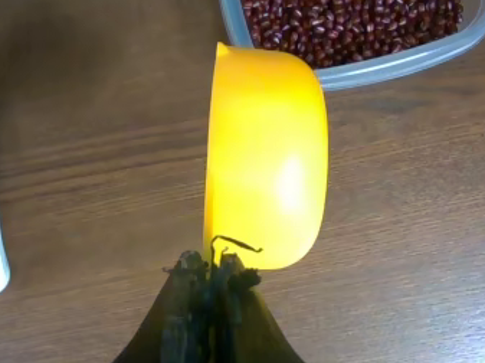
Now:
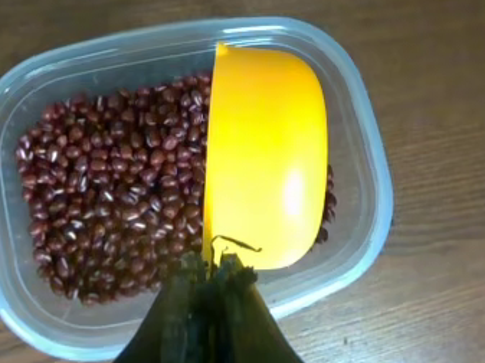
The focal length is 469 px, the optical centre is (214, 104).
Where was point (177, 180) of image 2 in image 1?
[343, 1]
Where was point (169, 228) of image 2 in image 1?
[340, 29]
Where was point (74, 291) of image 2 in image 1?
hidden
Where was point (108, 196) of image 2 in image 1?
[298, 13]
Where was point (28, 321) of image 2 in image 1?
hidden
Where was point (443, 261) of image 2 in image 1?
out of view
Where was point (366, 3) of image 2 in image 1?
out of view
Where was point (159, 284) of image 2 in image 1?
[336, 65]
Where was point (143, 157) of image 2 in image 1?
out of view
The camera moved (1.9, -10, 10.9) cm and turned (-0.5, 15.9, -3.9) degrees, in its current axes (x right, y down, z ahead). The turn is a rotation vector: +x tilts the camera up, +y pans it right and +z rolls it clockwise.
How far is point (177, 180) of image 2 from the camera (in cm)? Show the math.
In image 1: (343, 1)
Lens distortion: small
Corrected for the turn = (343, 1) rotated by (0.5, -15.9, 3.9) degrees = (216, 5)
Shift in y = 5 − 180 = -175 px
Pixels from centre = 5 − 104 = -99 px
Depth = (focal length × move down − pixels from centre × move ahead) ÷ shift = (469 × (-10) − (-99) × 10.9) ÷ (-175) = (-4690 − (-1079.1)) ÷ (-175) = -3610.9 ÷ (-175) = 20.6 cm
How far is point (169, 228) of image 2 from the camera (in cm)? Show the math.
In image 1: (340, 29)
Lens distortion: small
Corrected for the turn = (340, 29) rotated by (0.5, -15.9, 3.9) degrees = (212, 32)
Shift in y = 32 − 228 = -196 px
Pixels from centre = 32 − 104 = -72 px
Depth = (focal length × move down − pixels from centre × move ahead) ÷ shift = (469 × (-10) − (-72) × 10.9) ÷ (-196) = (-4690 − (-784.8)) ÷ (-196) = -3905.2 ÷ (-196) = 19.9 cm
